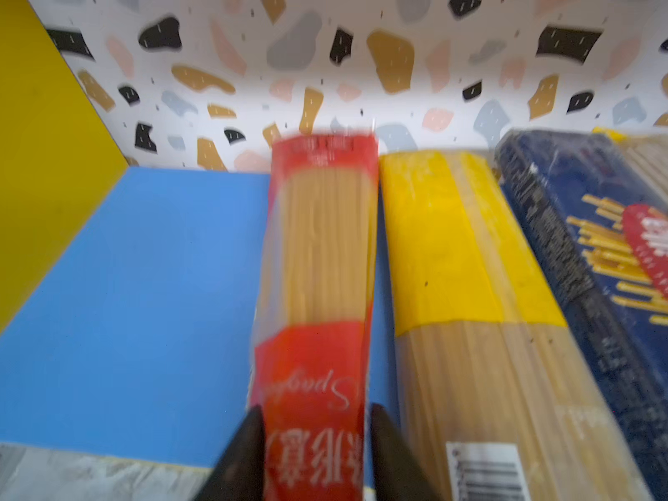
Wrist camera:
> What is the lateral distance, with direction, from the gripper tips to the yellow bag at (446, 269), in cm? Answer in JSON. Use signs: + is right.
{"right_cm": 6.7}
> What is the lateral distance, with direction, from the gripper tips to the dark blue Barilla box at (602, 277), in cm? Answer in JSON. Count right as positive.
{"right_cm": 14.2}
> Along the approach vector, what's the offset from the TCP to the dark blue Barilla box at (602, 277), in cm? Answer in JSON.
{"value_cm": 5.9}
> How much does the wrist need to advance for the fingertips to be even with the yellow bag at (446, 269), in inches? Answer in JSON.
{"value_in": 2.7}
